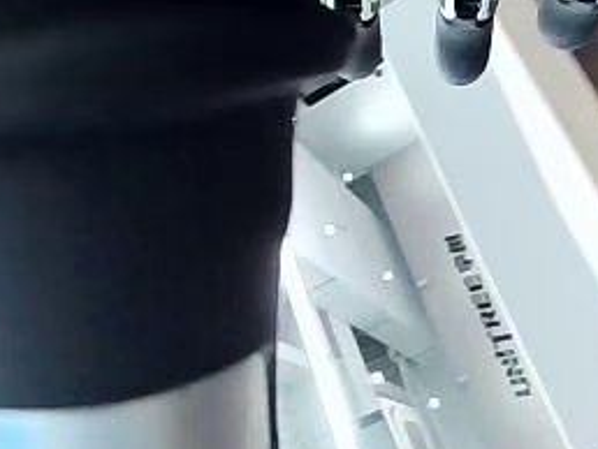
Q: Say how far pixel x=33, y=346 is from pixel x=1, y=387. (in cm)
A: 0.6 centimeters
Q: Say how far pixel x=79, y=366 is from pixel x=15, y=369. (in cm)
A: 0.6 centimeters
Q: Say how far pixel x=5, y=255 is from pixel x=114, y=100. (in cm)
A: 1.7 centimeters
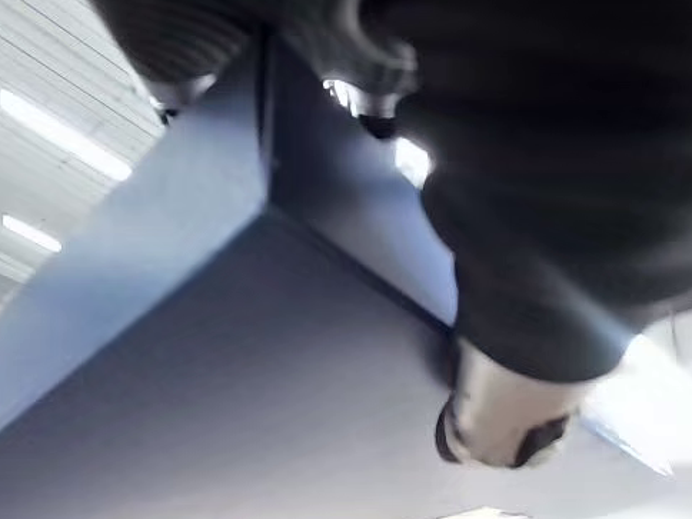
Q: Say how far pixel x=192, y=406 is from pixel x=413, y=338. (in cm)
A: 4.6 centimeters
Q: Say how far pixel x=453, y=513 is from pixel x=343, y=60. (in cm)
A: 18.6 centimeters
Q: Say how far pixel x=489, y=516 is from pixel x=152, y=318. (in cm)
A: 19.8 centimeters
